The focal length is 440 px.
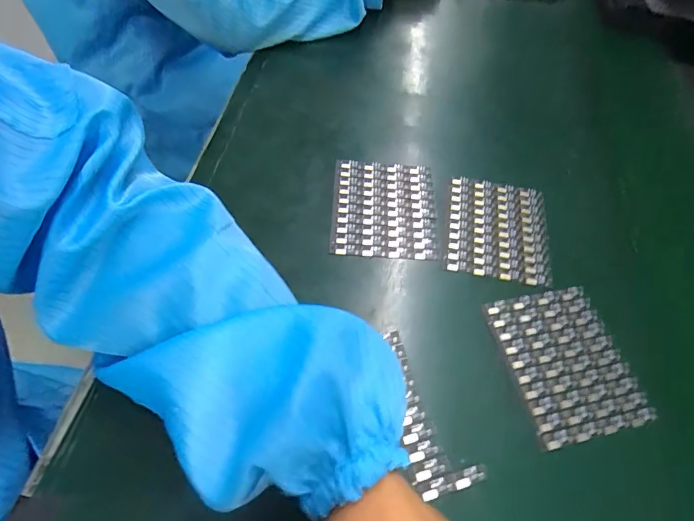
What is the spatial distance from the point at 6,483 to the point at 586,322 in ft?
1.290

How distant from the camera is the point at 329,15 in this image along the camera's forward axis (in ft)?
1.629

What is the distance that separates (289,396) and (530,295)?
20.6 cm

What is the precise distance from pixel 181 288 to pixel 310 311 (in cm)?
6.7

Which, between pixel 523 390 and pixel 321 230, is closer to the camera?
pixel 523 390

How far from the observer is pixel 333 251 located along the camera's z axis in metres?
0.327

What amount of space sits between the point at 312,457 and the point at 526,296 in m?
0.203

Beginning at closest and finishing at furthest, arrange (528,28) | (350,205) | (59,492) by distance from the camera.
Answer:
1. (59,492)
2. (350,205)
3. (528,28)

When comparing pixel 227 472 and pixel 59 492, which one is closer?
pixel 227 472

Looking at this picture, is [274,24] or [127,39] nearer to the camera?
[274,24]

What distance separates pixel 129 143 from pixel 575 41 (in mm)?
745

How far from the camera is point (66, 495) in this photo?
0.772 feet

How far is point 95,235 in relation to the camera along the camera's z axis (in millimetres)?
227

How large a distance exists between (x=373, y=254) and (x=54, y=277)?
196 mm

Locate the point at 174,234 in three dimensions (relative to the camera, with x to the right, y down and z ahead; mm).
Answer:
(-92, -14, 238)

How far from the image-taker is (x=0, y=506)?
0.274m

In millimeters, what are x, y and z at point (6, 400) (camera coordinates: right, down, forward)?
(-224, 92, 299)

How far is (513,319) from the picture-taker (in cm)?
30.1

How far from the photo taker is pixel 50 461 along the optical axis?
0.789 feet

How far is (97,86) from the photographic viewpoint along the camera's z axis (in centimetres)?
24.7

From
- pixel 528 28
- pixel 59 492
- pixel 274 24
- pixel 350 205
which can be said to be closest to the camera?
pixel 59 492

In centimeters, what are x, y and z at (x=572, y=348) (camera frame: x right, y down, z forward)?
(15.5, 6.0, 29.1)

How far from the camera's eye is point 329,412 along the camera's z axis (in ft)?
0.610
